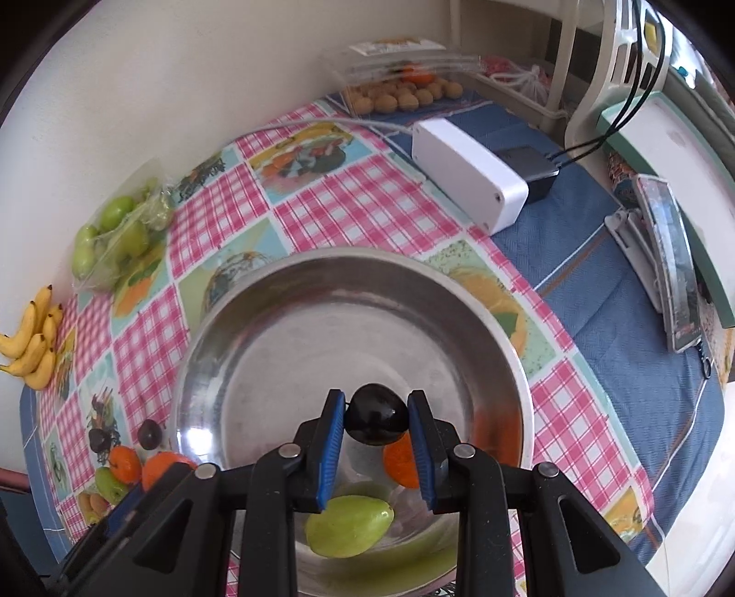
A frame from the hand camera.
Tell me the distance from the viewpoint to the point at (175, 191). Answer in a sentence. Seen from the camera, the point at (175, 191) lies at a depth of 295 mm.
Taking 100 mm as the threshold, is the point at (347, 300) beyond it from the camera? Yes.
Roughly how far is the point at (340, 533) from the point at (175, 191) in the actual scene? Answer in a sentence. In the real scene, the point at (340, 533) and the point at (175, 191) are separated by 435 mm, point to point.
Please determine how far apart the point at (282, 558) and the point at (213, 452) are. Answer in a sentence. The straight-line distance between the point at (282, 558) and the point at (213, 452) is 171 mm.
